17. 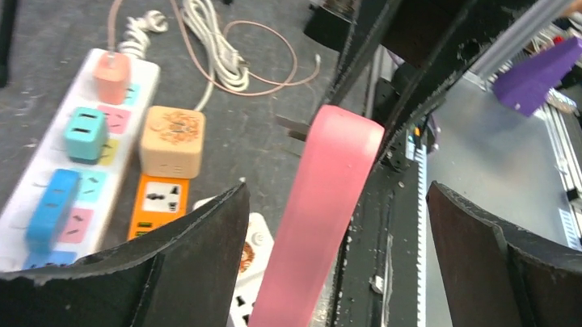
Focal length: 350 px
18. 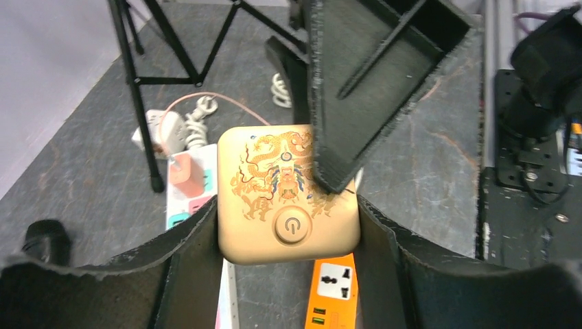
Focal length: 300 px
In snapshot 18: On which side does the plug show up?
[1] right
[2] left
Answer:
[2]
